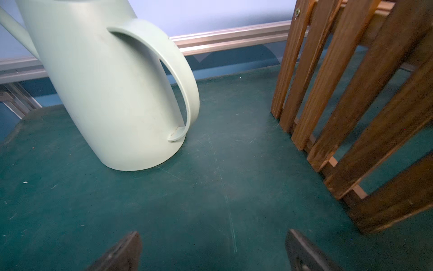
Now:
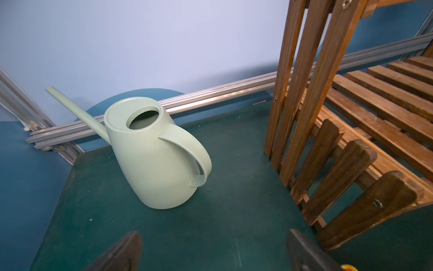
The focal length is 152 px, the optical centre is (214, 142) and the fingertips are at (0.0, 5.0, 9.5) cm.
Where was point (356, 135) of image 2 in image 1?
out of view
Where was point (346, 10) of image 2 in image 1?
out of view
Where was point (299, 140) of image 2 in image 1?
[338, 58]
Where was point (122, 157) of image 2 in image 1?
[51, 65]
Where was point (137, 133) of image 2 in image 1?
[67, 6]
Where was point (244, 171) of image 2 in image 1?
[245, 132]
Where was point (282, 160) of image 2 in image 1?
[298, 112]
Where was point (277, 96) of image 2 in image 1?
[301, 7]
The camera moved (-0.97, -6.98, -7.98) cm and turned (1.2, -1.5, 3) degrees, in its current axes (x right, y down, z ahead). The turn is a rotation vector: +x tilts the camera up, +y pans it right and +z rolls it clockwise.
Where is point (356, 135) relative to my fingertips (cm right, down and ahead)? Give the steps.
Match in image 1: out of view, so can't triangulate
Estimated depth ≈ 16.3 cm
Right of the camera ≈ 15.4 cm
Down from the camera ≈ -0.7 cm
From the fingertips = (right, down, depth) − fingertips = (15.4, -0.7, 16.3) − (0.0, 5.0, 9.5) = (15.4, -5.7, 6.8) cm
Between the fingers? no
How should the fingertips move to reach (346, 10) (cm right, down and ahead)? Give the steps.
Match in image 1: out of view, so can't triangulate
Estimated depth ≈ 11.4 cm
Right of the camera ≈ 10.0 cm
Down from the camera ≈ -9.4 cm
From the fingertips = (right, down, depth) − fingertips = (10.0, -9.4, 11.4) − (0.0, 5.0, 9.5) = (10.0, -14.4, 1.9) cm
Between the fingers? no
